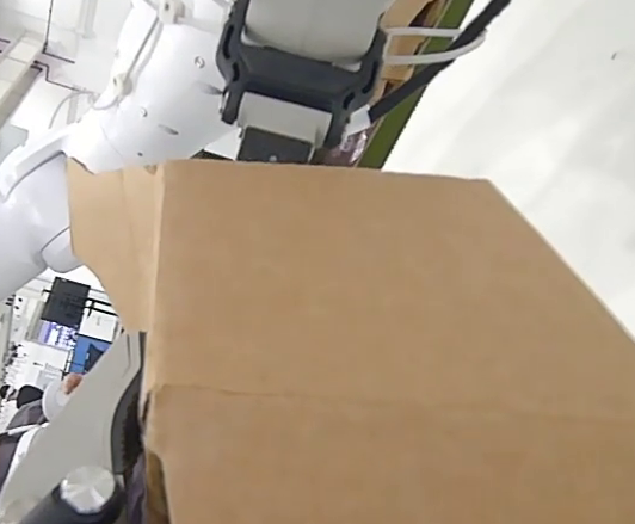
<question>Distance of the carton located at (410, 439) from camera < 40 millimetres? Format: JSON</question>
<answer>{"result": false}</answer>
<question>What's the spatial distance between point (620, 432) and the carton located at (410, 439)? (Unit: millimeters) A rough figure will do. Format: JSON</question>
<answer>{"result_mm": 30}</answer>
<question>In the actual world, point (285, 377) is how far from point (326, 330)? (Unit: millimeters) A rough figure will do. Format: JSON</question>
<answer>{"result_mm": 13}</answer>
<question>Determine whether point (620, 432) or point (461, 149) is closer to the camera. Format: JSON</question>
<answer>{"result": "point (620, 432)"}</answer>
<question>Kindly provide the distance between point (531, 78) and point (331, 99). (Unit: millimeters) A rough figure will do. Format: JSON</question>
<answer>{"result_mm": 289}</answer>
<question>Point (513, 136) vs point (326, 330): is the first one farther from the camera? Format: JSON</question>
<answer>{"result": true}</answer>
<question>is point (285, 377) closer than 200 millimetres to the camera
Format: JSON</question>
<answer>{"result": true}</answer>
